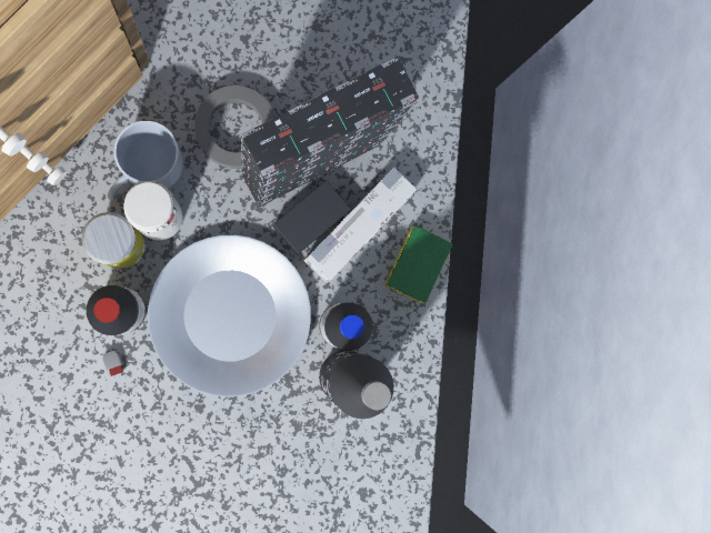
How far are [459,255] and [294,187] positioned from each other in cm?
77.1

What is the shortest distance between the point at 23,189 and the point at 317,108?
447mm

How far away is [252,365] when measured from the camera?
1.236 metres

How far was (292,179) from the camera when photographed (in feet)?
3.730

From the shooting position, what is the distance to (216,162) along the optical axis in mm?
1247

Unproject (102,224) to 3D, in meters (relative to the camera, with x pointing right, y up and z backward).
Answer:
(-0.318, 0.052, -1.110)

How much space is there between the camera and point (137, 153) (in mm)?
1236

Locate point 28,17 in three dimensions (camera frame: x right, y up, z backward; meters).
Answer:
(-0.299, 0.228, -0.805)

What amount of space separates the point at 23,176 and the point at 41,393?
300mm

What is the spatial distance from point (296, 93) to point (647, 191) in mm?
503

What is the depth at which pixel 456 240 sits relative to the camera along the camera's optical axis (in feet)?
6.361

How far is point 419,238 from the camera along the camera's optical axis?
125.6 cm

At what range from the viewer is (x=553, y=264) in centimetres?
149.1

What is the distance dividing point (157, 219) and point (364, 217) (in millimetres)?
296

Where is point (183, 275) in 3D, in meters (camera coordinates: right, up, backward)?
(-0.239, -0.013, -1.228)

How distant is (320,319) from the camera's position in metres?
1.255

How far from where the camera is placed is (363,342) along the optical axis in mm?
1169

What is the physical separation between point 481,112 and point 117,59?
104.8 cm
